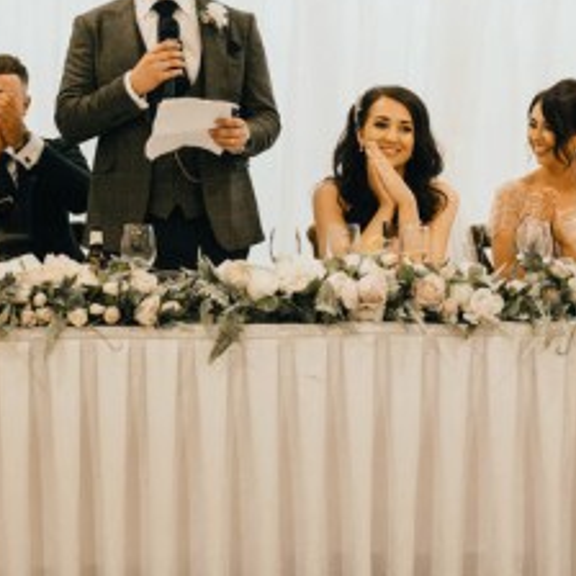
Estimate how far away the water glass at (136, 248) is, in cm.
358.4
